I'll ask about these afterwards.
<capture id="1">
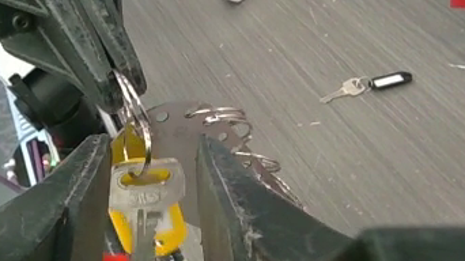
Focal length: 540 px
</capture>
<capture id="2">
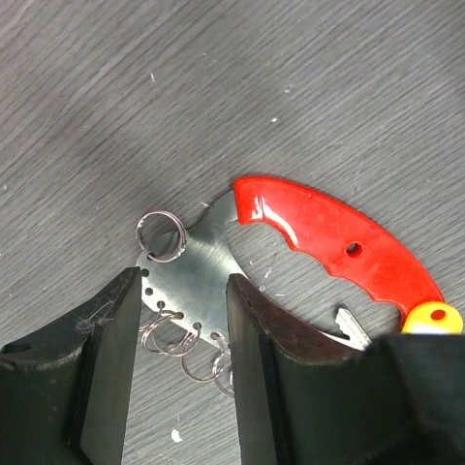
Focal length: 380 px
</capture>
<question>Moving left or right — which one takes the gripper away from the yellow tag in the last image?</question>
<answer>left</answer>
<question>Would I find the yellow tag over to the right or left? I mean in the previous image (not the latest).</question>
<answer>left</answer>
